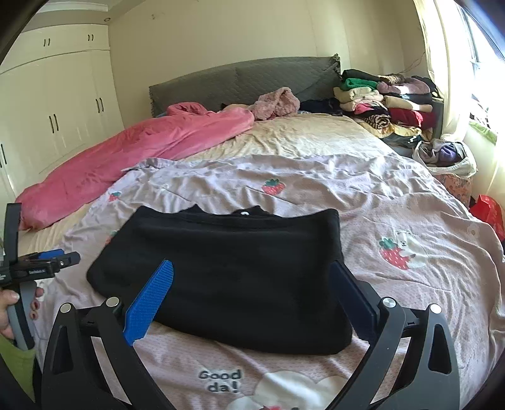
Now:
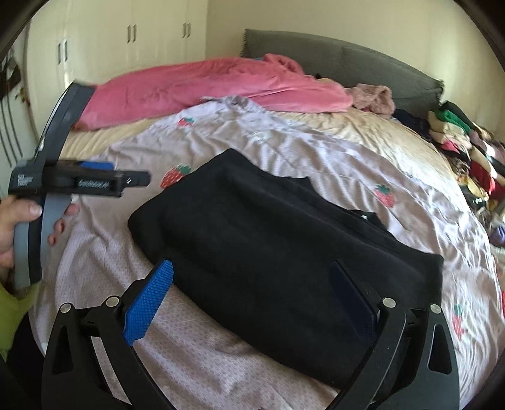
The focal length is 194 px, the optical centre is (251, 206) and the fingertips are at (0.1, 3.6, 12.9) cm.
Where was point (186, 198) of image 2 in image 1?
[115, 251]
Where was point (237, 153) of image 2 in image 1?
[146, 208]
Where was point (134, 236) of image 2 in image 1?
[93, 286]
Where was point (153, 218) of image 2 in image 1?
[99, 272]
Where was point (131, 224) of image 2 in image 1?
[88, 278]
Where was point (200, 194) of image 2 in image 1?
[123, 245]
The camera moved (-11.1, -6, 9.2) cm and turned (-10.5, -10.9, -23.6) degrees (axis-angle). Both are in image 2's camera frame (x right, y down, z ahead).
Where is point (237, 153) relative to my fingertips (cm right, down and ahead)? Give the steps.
Same point in image 1: (146, 208)
Lens distortion: too large to triangulate
Depth by eye ≈ 32.6 cm
Right of the camera ≈ -2.4 cm
Down from the camera ≈ -9.2 cm
From the fingertips = (right, down, depth) − fingertips = (-2.4, -9.2, 32.6) − (0.1, 3.6, 12.9) = (-2.5, -12.8, 19.7) cm
Would the fingertips close on that exact spot? no
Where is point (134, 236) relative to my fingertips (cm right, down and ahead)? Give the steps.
Same point in image 1: (93, 286)
Lens distortion: large, but it has little effect on this depth
With the camera's turn undone = (93, 286) rotated by (10.5, 10.9, 23.6) degrees = (140, 189)
Shift in y = 189 − 236 = -47 px
Pixels from centre = 189 − 206 = -17 px
Depth = (focal length × move down − pixels from centre × move ahead) ÷ shift = (194 × (-6) − (-17) × 9.2) ÷ (-47) = (-1164 − (-156.4)) ÷ (-47) = -1007.6 ÷ (-47) = 21.4 cm
Right of the camera ≈ -15.0 cm
Down from the camera ≈ 3.8 cm
From the fingertips = (right, down, depth) − fingertips = (-15.0, 3.8, 21.4) − (0.1, 3.6, 12.9) = (-15.1, 0.2, 8.5) cm
Would the fingertips close on that exact spot? no
